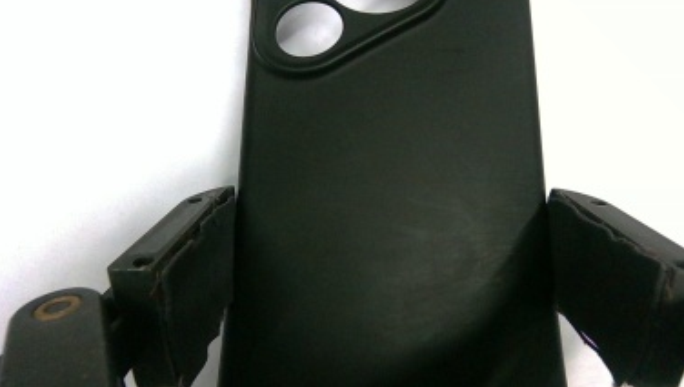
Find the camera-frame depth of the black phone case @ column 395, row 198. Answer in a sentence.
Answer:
Its depth is about 94 mm.
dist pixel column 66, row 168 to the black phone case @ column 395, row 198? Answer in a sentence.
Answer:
The distance is about 95 mm.
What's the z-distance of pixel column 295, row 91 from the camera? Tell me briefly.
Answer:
Looks like 103 mm.
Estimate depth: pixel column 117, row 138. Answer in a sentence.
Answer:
That's 118 mm.
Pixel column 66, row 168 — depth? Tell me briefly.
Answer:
115 mm from the camera.
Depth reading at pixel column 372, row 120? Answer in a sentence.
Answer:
The camera is 99 mm from pixel column 372, row 120.
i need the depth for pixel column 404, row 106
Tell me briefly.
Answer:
Approximately 99 mm.
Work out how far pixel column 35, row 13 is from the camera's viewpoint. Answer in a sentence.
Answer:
It's 131 mm away.
